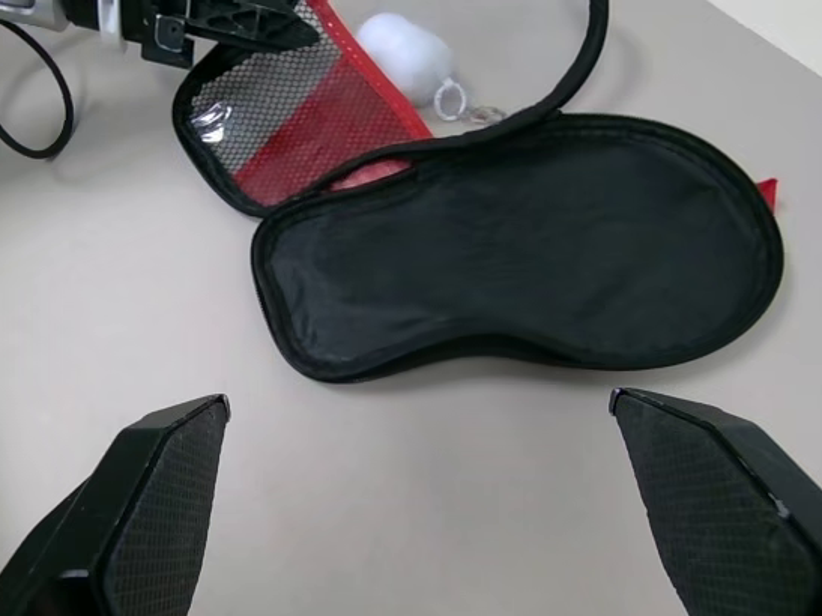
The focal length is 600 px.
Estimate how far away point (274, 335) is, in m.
0.276
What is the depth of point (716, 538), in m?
0.075
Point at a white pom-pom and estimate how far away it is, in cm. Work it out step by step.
Position in the image: (412, 56)
Endpoints: (386, 74), (428, 31)
Apparent size = sqrt((428 - 386)^2 + (74 - 31)^2) = 60 px
Actual size: about 3.6 cm
Depth = focal length * actual size / apparent size = 600 * 3.6 / 60 = 36.0 cm
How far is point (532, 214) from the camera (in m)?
0.307
